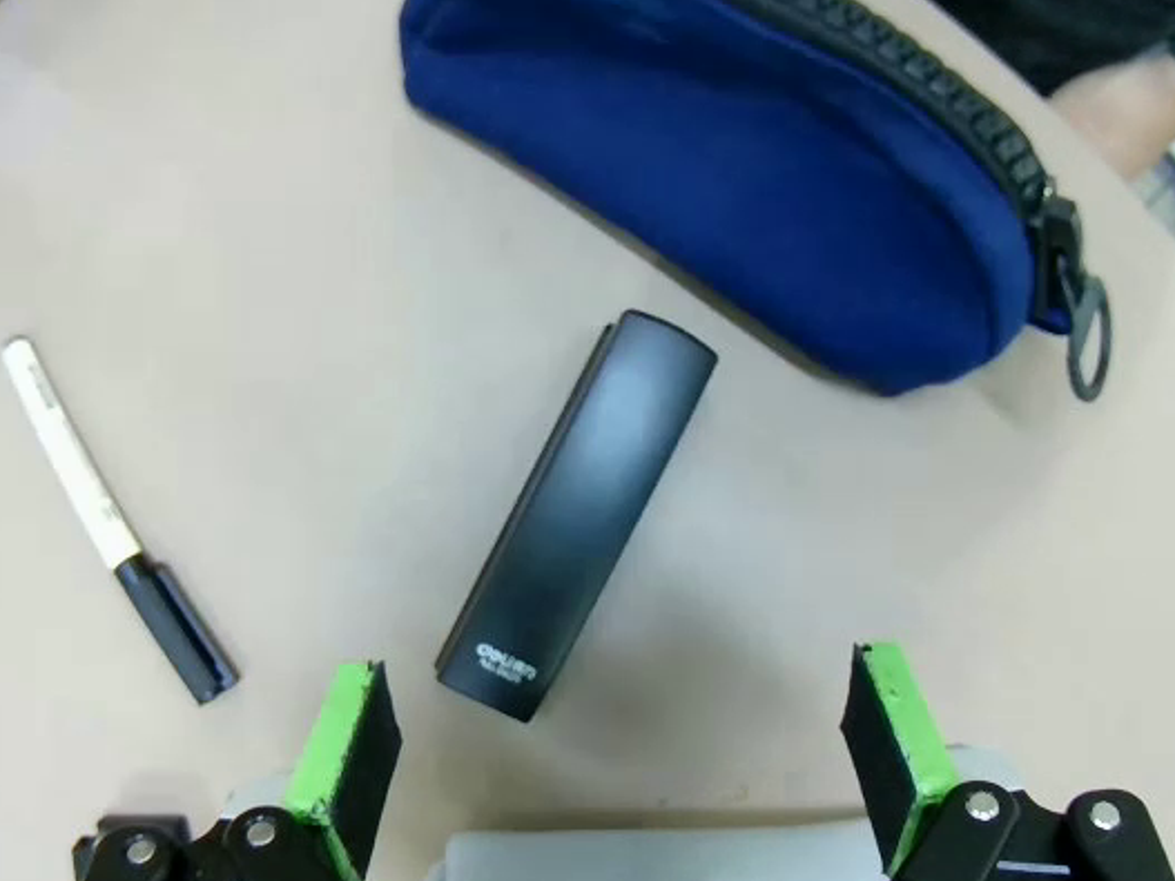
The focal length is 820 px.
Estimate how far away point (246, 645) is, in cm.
23.2
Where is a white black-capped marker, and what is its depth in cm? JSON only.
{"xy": [114, 518], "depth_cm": 22.6}
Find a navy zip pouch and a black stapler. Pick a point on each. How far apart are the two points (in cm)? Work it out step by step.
Navy zip pouch: at (727, 137), depth ≈ 21.8 cm
Black stapler: at (585, 514), depth ≈ 20.6 cm
Gap across the image ≈ 11.4 cm
Depth gap = 21.8 - 20.6 = 1.2 cm
Straight-line distance = sqrt(gap across the image^2 + depth gap^2) = sqrt(11.4^2 + 1.2^2) = 11.5 cm
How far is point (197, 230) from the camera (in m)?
0.241
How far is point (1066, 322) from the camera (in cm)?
21.2
